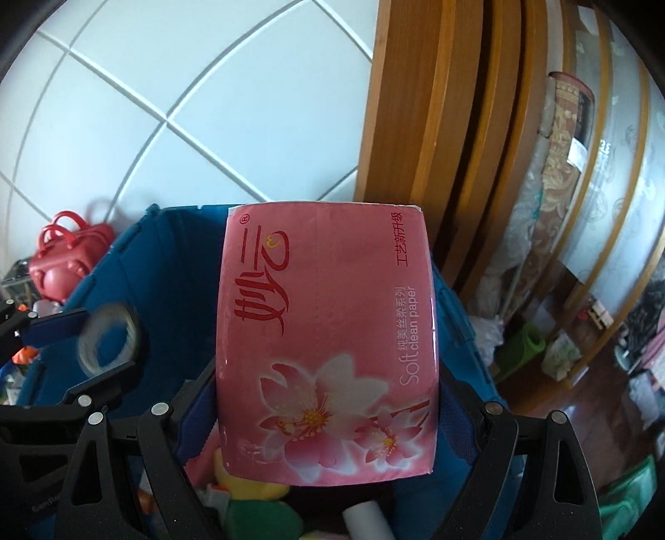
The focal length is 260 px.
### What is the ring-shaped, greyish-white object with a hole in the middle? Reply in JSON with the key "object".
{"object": "roll of tape"}

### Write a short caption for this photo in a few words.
Gripper holding pink tissues over a blue bin

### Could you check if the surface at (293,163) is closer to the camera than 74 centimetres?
yep

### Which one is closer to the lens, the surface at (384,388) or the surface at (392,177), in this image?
the surface at (384,388)

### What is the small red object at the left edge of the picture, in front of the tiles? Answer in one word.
Bag

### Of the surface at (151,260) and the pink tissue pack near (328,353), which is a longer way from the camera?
the surface at (151,260)

